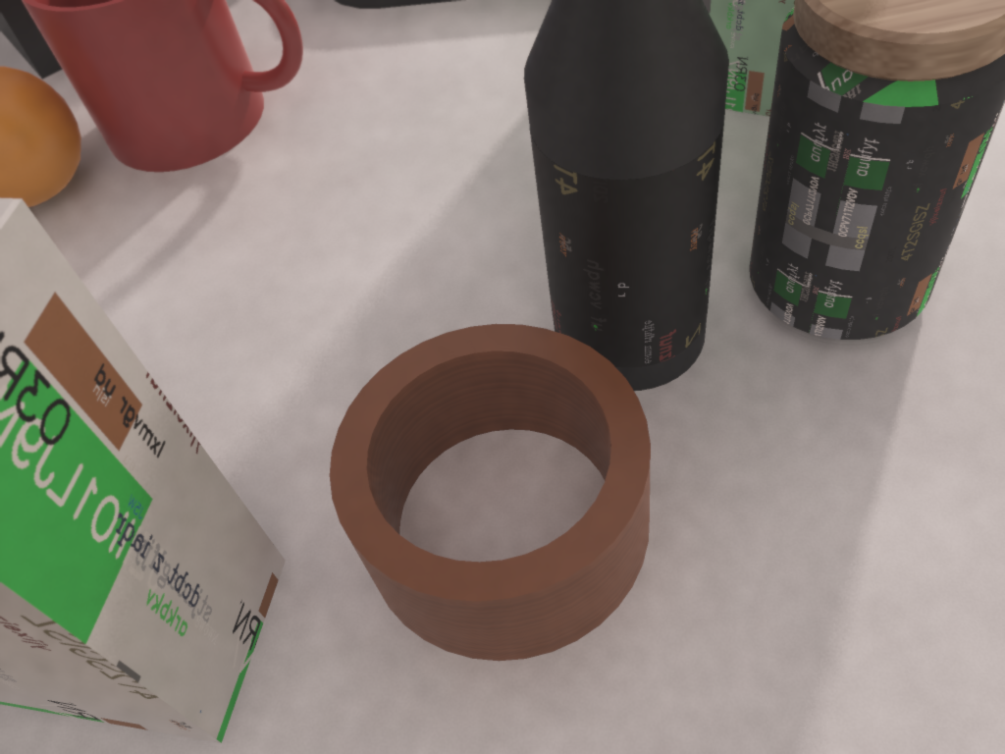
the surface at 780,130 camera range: 293 mm
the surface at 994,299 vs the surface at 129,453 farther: The surface at 994,299
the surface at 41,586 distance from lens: 197 mm
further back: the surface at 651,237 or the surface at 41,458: The surface at 651,237
